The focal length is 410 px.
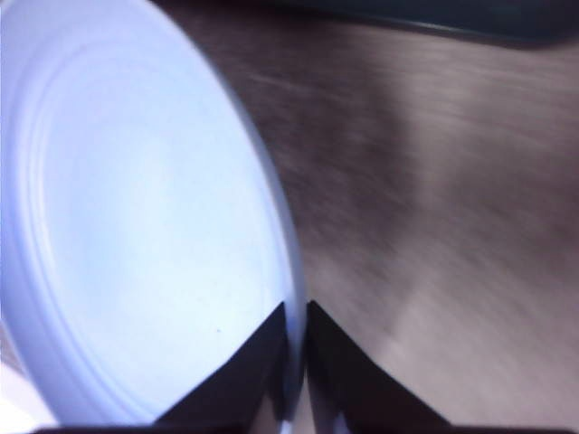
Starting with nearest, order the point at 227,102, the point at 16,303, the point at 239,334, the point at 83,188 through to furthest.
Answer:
the point at 227,102 < the point at 239,334 < the point at 83,188 < the point at 16,303

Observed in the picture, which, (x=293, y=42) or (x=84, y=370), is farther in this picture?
(x=84, y=370)

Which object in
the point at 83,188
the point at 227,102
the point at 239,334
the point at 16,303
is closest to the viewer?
the point at 227,102

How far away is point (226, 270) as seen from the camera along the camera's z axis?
140mm

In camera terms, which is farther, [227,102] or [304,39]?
[304,39]

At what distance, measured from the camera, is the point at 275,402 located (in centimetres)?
8.2

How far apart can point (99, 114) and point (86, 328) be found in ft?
0.340

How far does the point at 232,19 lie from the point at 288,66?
0.100ft

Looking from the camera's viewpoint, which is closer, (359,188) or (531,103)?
(531,103)

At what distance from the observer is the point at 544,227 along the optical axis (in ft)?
0.411

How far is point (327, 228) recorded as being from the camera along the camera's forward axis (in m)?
0.155

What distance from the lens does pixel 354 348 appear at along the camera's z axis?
0.305ft

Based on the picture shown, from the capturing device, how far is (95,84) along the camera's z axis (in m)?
0.149

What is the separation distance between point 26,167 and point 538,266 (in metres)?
0.211

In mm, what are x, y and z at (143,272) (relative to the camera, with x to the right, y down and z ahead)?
(-63, 23, 167)

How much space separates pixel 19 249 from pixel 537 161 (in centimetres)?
22.7

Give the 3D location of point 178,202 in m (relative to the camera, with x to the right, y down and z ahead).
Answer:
(-0.043, -0.005, 0.147)

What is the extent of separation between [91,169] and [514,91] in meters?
0.158

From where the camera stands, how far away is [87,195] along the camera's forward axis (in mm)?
177

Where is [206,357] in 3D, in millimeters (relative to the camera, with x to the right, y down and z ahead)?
(-34, 52, 152)

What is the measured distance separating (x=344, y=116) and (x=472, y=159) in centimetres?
4.6

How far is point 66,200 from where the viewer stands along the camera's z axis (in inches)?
7.31

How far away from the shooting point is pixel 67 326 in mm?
201
